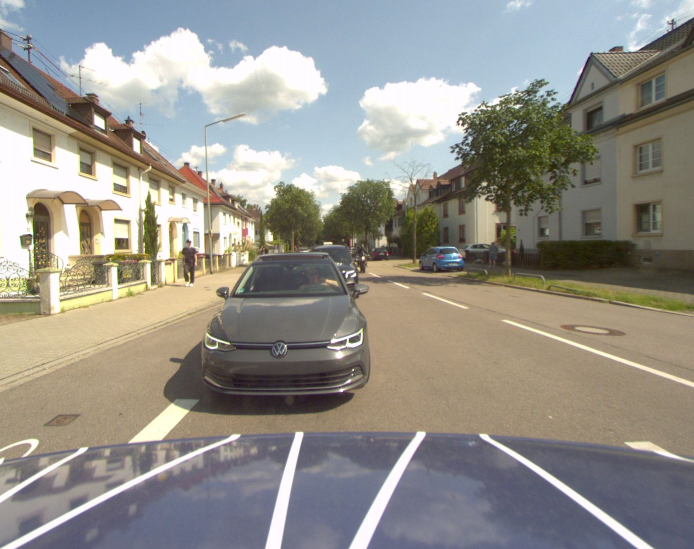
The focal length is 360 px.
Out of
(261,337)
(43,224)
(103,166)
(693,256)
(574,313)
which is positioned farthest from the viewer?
(693,256)

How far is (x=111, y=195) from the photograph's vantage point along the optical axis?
15.7m

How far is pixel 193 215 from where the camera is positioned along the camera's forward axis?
2804cm

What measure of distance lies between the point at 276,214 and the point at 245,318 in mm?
23356

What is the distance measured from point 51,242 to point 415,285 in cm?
1427

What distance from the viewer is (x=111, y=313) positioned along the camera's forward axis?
8315 mm

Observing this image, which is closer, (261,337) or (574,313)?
(261,337)

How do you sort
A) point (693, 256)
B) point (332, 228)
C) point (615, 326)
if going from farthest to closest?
point (332, 228), point (693, 256), point (615, 326)

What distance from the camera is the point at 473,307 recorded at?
9.94 m

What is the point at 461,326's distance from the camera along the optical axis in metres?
7.57

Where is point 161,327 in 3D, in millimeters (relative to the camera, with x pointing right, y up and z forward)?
(-4073, -1155, 7411)

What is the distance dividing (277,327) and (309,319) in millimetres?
403

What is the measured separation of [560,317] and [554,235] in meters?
19.8

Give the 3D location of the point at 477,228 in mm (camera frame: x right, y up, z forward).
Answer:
(12472, 4631, 37574)

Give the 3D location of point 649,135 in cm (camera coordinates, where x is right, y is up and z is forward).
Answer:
(1423, 673, 1905)

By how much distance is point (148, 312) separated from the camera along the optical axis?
28.3 feet

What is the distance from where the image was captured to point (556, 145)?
14867mm

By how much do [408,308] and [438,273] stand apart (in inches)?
481

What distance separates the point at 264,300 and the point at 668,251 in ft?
67.4

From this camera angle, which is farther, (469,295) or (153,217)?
(153,217)

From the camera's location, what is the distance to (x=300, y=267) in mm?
5093

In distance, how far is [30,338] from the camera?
593 cm

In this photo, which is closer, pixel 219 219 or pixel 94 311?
pixel 94 311
